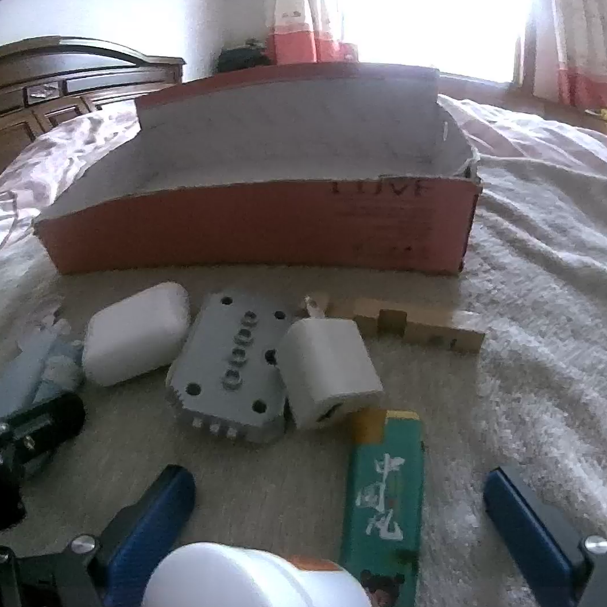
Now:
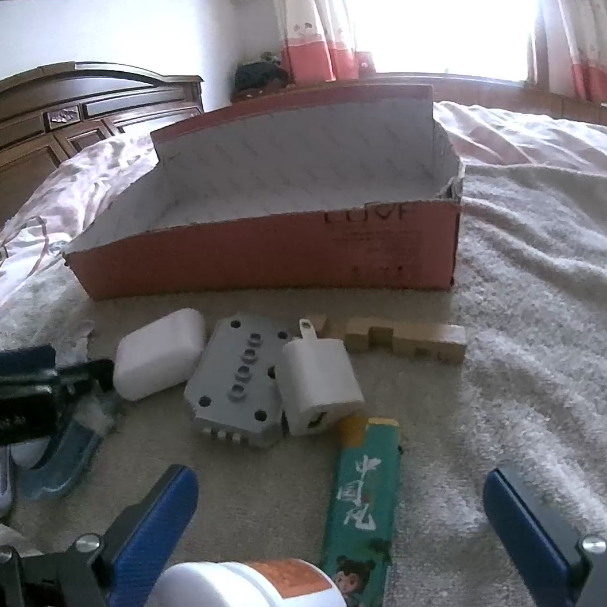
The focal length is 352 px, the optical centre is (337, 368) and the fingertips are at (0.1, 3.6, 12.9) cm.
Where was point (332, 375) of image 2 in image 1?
[347, 361]
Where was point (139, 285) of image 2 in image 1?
[113, 258]
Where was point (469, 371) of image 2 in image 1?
[486, 362]
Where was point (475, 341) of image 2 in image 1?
[489, 331]
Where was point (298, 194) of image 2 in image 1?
[288, 168]
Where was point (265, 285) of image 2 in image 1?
[257, 261]
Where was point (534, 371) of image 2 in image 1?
[550, 364]
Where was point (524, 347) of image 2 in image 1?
[538, 339]
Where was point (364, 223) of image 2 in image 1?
[375, 196]
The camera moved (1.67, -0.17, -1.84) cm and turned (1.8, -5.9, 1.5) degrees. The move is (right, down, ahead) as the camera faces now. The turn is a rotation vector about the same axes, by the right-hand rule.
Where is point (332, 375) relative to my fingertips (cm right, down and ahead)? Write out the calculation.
Match in image 1: (347, 361)
Lens distortion: small
With the camera's turn undone = (347, 361) rotated by (-1.8, 5.9, -1.5) degrees = (383, 371)
Shift in x = 383 - 332 = 51 px
Pixels from centre = 383 - 337 = 46 px
Depth = (focal length * move right - pixels from centre * move ahead) / shift = (352 * 1.67 - 46 * (-1.84)) / 51 = (587.84 - (-84.64)) / 51 = 672.48 / 51 = 13.2 cm
Right of the camera = (x - centre x) * depth / focal length = (332 - 337) * 13.2 / 352 = -0.2 cm
Down from the camera = (y - centre y) * depth / focal length = (375 - 368) * 13.2 / 352 = 0.3 cm
From the fingertips = (right, down, depth) - fingertips = (-0.2, 0.3, 13.2) - (0.1, 3.6, 12.9) = (-0.3, -3.3, 0.3) cm
Would closing now pinch that exact spot? no
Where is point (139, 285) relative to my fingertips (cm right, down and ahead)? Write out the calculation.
Match in image 1: (113, 258)
Lens distortion: too large to triangulate
Depth ~ 21.6 cm
Right of the camera ~ -13.9 cm
Down from the camera ~ -5.8 cm
From the fingertips = (right, down, depth) - fingertips = (-13.9, -5.8, 21.6) - (0.1, 3.6, 12.9) = (-14.0, -9.4, 8.7) cm
Would closing now pinch that exact spot? no
